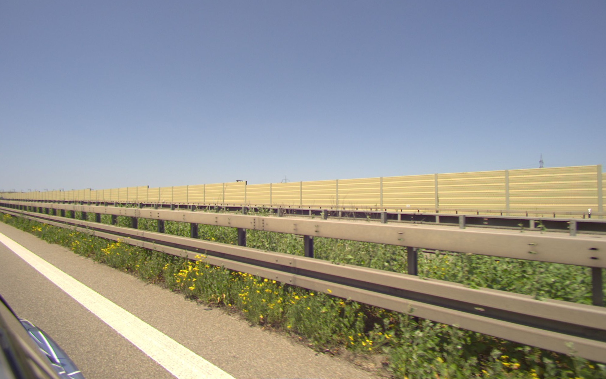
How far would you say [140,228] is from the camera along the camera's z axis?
10013 millimetres

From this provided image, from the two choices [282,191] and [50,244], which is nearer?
[50,244]

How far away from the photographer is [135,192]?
65937mm

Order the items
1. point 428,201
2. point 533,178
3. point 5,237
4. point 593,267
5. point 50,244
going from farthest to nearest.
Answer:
point 428,201 → point 533,178 → point 5,237 → point 50,244 → point 593,267

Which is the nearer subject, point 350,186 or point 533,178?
point 533,178

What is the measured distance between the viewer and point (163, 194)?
5808 centimetres

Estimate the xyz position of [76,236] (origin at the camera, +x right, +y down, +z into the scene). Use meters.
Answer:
(-6.96, 1.47, 9.88)

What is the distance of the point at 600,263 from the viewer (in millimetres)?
2057

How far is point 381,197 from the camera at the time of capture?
29470mm

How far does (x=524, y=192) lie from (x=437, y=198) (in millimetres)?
5928

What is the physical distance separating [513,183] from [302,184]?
787 inches

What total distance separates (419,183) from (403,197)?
1.90m

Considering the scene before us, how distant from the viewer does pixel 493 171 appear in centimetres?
2362

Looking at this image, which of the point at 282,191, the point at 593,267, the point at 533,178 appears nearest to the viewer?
the point at 593,267

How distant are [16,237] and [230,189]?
33.6 metres

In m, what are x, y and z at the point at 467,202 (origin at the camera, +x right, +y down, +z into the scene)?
(13.31, 1.12, 24.71)

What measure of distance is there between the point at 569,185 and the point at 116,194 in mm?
78948

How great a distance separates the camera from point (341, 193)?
32.5 metres

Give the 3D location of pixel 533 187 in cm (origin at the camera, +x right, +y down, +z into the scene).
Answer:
(1645, -9, 2202)

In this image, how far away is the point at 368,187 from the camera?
1199 inches

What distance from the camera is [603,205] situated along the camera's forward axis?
19.6 metres

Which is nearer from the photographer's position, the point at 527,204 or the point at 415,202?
the point at 527,204

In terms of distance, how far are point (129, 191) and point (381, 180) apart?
193ft
